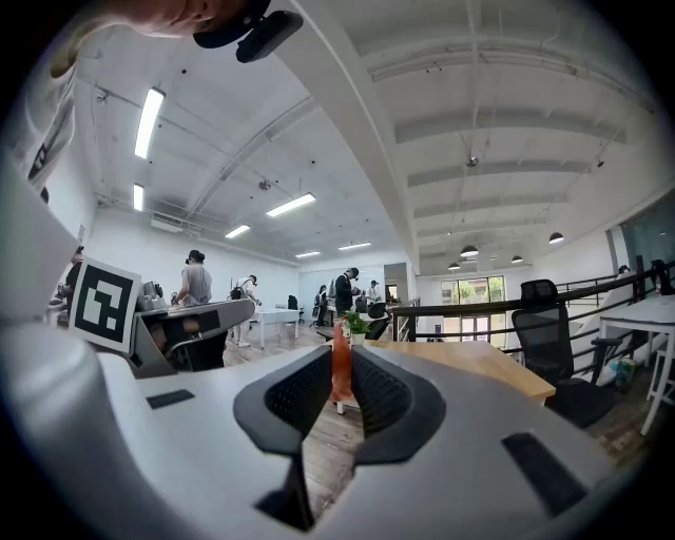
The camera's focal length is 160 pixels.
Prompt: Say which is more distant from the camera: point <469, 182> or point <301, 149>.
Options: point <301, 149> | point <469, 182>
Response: point <469, 182>

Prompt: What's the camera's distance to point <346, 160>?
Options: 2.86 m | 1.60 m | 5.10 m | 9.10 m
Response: 2.86 m

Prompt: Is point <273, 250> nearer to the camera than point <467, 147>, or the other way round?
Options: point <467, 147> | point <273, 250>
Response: point <467, 147>

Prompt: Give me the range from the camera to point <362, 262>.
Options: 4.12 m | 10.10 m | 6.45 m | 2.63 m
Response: 6.45 m

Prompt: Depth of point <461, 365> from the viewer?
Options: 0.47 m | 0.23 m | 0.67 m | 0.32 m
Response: 0.67 m

